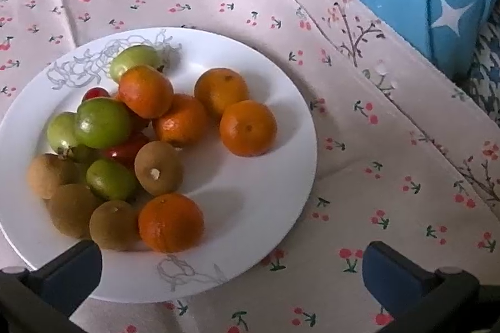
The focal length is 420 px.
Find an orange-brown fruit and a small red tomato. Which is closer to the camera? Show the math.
Orange-brown fruit: at (169, 221), depth ≈ 20.3 cm
Small red tomato: at (123, 153), depth ≈ 23.9 cm
Depths: 20.3 < 23.9
Closer to the camera: orange-brown fruit
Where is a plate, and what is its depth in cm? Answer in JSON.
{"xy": [251, 201], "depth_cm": 23.5}
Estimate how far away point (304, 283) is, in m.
0.215
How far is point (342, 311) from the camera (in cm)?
20.5
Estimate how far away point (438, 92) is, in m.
0.208
